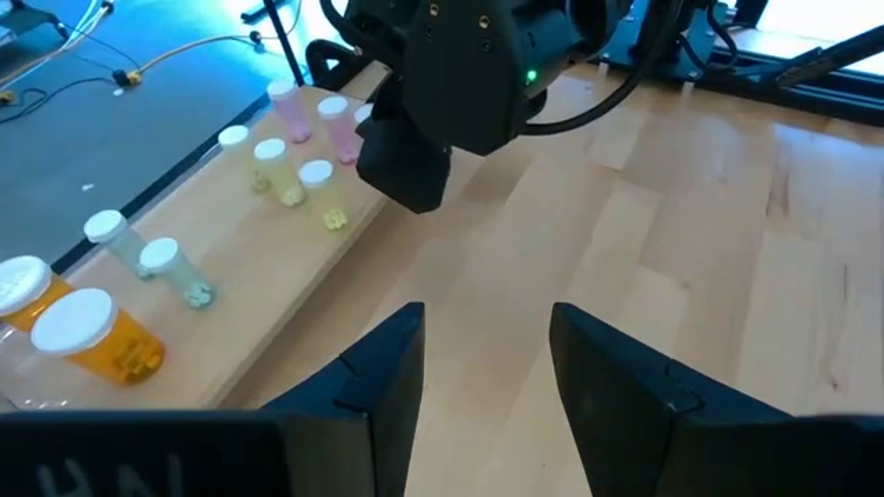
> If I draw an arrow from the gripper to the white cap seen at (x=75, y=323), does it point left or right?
left
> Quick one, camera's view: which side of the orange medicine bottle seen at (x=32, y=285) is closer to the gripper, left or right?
right
